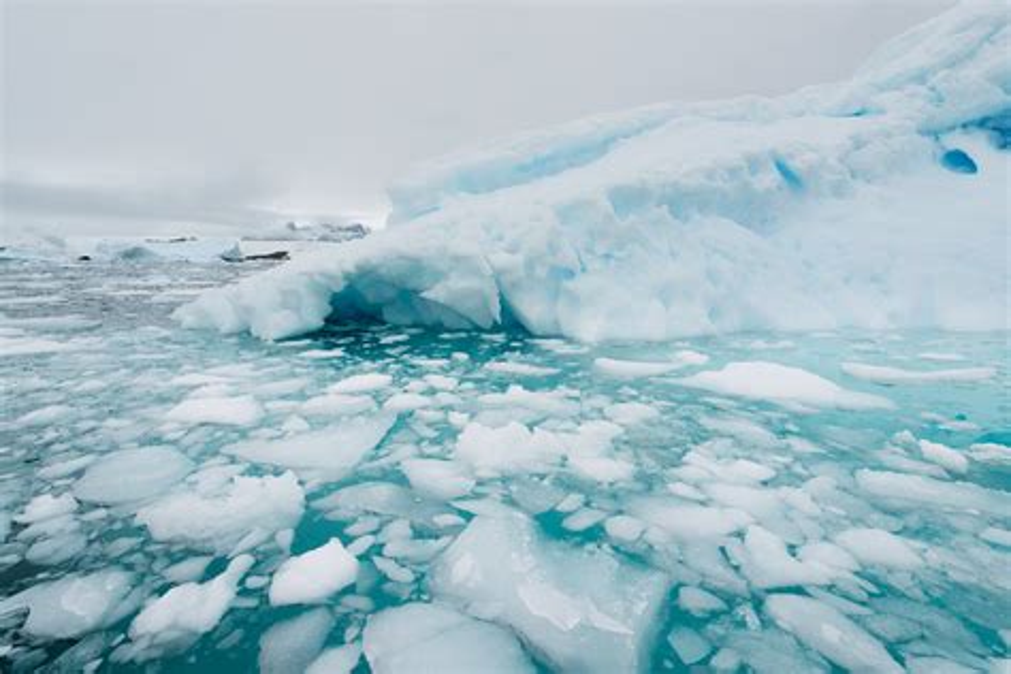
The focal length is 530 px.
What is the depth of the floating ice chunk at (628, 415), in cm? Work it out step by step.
Endpoints: (605, 417), (659, 411)
Physical span ≈ 26.6 cm
Span in the image = √((659 − 605)² + (417 − 411)²) = 54 px
Depth = focal length × physical span ÷ span in the image = 530 × 26.6 ÷ 54 = 261.1 cm
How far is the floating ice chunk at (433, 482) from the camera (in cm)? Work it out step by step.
Endpoints: (402, 471), (476, 479)
Physical span ≈ 26.4 cm
Span in the image = √((476 − 402)² + (479 − 471)²) = 74 px
Depth = focal length × physical span ÷ span in the image = 530 × 26.4 ÷ 74 = 189.1 cm
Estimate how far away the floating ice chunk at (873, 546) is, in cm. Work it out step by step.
Endpoints: (836, 542), (920, 556)
Physical span ≈ 23.5 cm
Span in the image = √((920 − 836)² + (556 − 542)²) = 85 px
Depth = focal length × physical span ÷ span in the image = 530 × 23.5 ÷ 85 = 146.5 cm
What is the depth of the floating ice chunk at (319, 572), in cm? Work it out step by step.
Endpoints: (268, 599), (357, 558)
Physical span ≈ 24.6 cm
Span in the image = √((357 − 268)² + (599 − 558)²) = 98 px
Depth = focal length × physical span ÷ span in the image = 530 × 24.6 ÷ 98 = 133.0 cm
